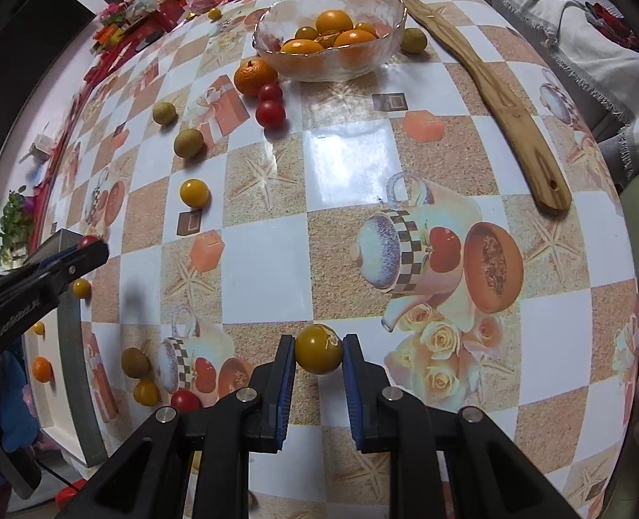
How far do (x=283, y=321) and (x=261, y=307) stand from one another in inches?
0.66

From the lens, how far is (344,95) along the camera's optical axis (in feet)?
0.593

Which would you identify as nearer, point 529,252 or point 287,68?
point 529,252

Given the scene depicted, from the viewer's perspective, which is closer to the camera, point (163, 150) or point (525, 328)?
point (525, 328)

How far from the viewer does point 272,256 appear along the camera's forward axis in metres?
0.168

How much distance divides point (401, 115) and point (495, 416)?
20.8cm

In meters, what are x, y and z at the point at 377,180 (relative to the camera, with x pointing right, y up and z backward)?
(0.036, 0.050, -0.161)

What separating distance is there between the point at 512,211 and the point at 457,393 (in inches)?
4.57

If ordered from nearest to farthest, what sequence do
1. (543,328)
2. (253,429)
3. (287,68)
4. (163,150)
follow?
1. (253,429)
2. (543,328)
3. (287,68)
4. (163,150)

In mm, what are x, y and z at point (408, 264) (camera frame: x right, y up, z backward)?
(51, -3, -147)

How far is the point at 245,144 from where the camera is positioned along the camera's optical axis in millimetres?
192

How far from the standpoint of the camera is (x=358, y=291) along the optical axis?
0.151 m

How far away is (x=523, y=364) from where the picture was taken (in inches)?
4.59

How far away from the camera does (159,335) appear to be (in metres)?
0.181

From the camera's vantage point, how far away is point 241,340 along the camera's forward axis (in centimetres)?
16.3

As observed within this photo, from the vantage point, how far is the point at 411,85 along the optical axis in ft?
0.554

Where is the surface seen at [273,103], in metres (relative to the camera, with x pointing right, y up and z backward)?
(-0.033, 0.116, -0.172)

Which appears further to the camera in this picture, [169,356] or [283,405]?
[169,356]

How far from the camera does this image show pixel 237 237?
17.7 centimetres

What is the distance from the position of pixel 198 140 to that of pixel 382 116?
145 mm

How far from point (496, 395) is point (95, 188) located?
45.6cm

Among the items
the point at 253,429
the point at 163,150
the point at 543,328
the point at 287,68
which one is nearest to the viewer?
the point at 253,429

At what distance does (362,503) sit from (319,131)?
26.2cm
